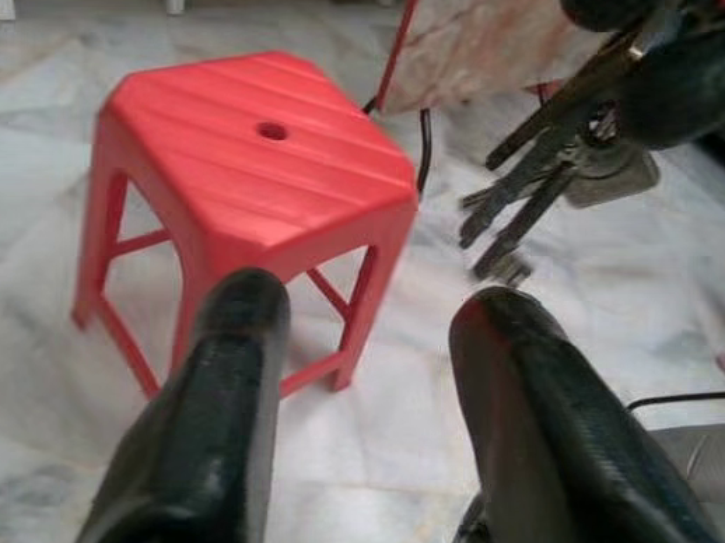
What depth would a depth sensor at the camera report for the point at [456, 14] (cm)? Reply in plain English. Somewhere near 98 cm.
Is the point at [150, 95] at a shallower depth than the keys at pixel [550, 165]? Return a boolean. False
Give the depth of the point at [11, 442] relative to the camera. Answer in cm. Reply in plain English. Estimated at 73 cm.
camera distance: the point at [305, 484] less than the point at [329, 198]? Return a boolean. False
